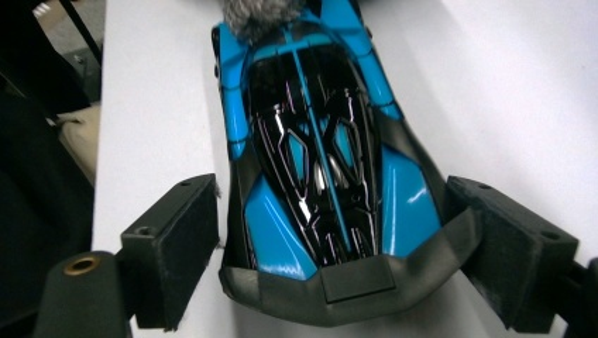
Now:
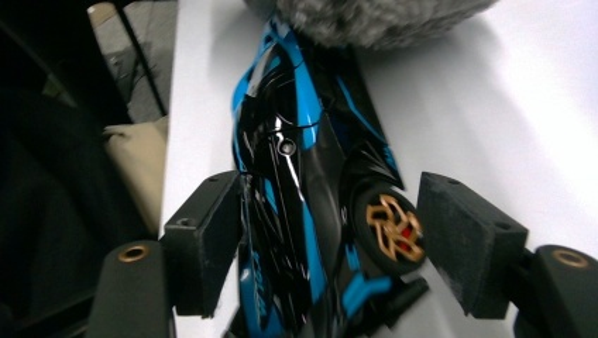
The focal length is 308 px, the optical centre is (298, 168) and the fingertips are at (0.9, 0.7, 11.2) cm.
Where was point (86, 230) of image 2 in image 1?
[37, 216]
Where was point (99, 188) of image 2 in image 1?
[50, 173]
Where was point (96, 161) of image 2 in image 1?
[45, 147]
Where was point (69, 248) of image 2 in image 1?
[19, 236]
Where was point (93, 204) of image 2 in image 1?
[45, 191]
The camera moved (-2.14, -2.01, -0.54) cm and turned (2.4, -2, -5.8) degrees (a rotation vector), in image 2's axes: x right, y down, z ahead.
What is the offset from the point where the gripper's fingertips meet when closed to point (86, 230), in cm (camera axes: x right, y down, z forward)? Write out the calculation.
Same point in image 1: (37, 216)
Lens distortion: small
With the camera's turn undone = (37, 216) rotated by (-2.4, 2, 5.8) degrees = (50, 202)
Disparity in x = 50 - 86 = -36 px
Pixels from centre = 50 - 298 = -248 px
Depth = (focal length × move right - pixels from centre × move ahead) / disparity = (308 × (-2.14) - (-248) × (-0.54)) / (-36) = (-659.12 - 133.92) / (-36) = -793.04 / (-36) = 22.0 cm
Right of the camera ≈ -15.3 cm
Down from the camera ≈ 4.5 cm
From the fingertips = (right, down, depth) - fingertips = (-15.3, 4.5, 22.0) - (0.9, 0.7, 11.2) = (-16.2, 3.8, 10.8) cm
Between the fingers? no
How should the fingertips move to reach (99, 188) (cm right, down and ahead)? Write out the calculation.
Same point in image 1: (50, 173)
Lens distortion: small
With the camera's turn undone = (50, 173) rotated by (-2.4, 2, 5.8) degrees = (67, 162)
Disparity in x = 67 - 99 = -32 px
Pixels from centre = 67 - 298 = -231 px
Depth = (focal length × move right - pixels from centre × move ahead) / disparity = (308 × (-2.14) - (-231) × (-0.54)) / (-32) = (-659.12 - 124.74) / (-32) = -783.86 / (-32) = 24.5 cm
Right of the camera ≈ -16.0 cm
Down from the camera ≈ 1.5 cm
From the fingertips = (right, down, depth) - fingertips = (-16.0, 1.5, 24.5) - (0.9, 0.7, 11.2) = (-16.9, 0.8, 13.3) cm
Between the fingers? no
